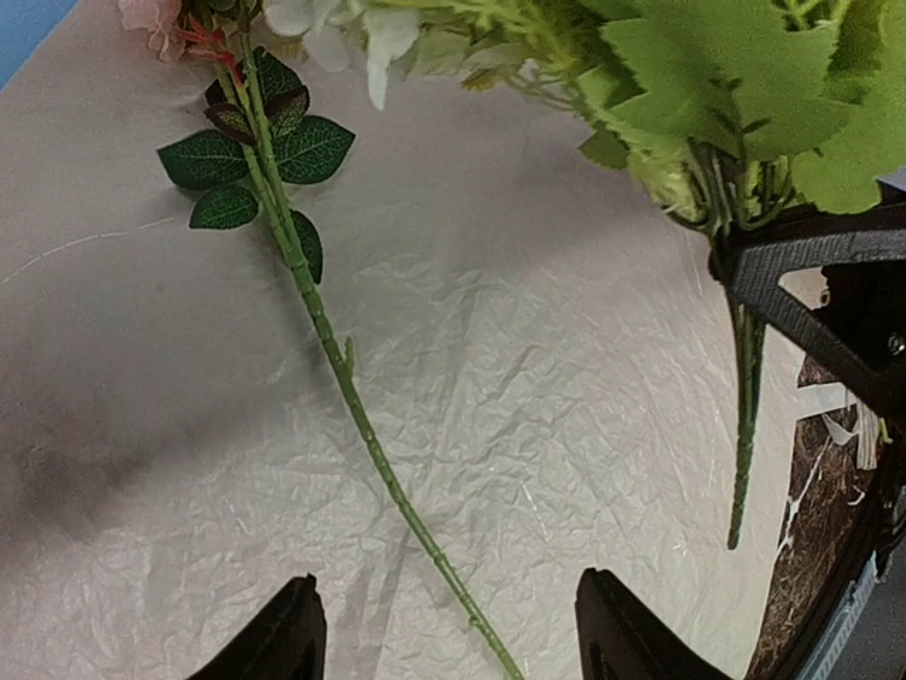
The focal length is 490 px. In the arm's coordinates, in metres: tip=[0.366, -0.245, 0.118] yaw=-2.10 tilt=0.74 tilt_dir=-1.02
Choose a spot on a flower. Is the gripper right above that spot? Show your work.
Flower: at (159, 20)
Where the gripper would land: (353, 528)
Error right in the picture ≈ -0.107 m
Error up in the picture ≈ 0.209 m
Picture right, in the arm's axes = (cos(yaw), sin(yaw)) = (cos(-2.10), sin(-2.10)) = (-0.505, -0.863)
Picture up, in the arm's axes = (-sin(yaw), cos(yaw)) = (0.863, -0.505)
Move = error right · picture right + error up · picture up = -0.107 · (-0.505, -0.863) + 0.209 · (0.863, -0.505) = (0.234, -0.013) m
Goal = tip + move = (0.366, -0.245) + (0.234, -0.013) = (0.600, -0.258) m
Distance to move = √(0.234² + (-0.013)²) = 0.234 m
Lined up (within 0.02 m)? 0.234 ≥ 0.02, so no
